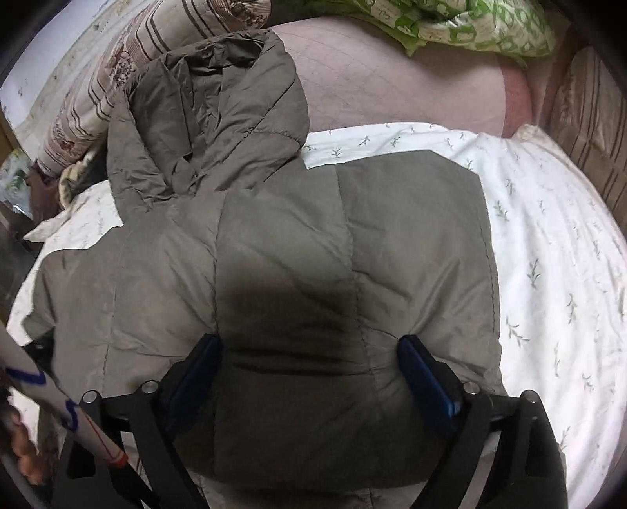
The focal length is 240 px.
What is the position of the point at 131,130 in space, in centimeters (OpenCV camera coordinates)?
(-21.0, -16.6, 18.8)

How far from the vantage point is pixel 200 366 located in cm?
8.4

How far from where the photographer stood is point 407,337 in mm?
99

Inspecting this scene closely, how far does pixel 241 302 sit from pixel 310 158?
0.220 m

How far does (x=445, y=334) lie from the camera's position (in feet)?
0.322

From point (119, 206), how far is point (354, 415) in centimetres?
31.5

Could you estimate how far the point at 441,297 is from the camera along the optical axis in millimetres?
103

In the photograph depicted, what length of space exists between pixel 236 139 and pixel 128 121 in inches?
6.19

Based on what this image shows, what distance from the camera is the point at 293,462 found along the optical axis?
0.262 feet

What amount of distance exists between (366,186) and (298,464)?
14.6 cm

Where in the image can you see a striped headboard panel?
(587, 118)

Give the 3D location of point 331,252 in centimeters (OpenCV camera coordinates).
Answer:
(1.1, -0.9, 11.8)

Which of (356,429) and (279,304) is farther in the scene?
(279,304)

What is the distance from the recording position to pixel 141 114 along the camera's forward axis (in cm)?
20.1

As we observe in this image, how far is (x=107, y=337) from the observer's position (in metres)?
0.111

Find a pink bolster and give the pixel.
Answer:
(410, 73)

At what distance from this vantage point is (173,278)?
12.3 centimetres

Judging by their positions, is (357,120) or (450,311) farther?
(357,120)

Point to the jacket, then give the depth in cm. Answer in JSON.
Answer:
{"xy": [281, 249], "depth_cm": 12.0}

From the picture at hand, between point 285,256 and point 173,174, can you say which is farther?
point 173,174
